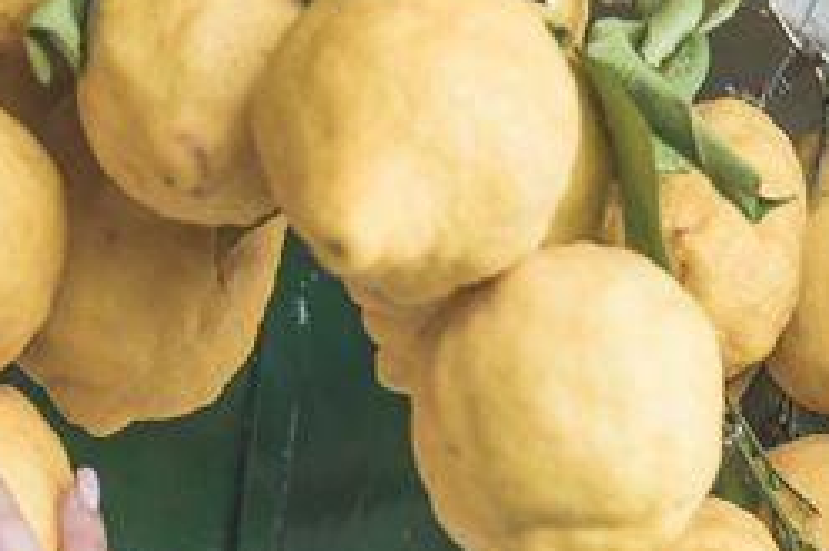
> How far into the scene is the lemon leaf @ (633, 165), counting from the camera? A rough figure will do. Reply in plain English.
It's about 1.2 meters away.
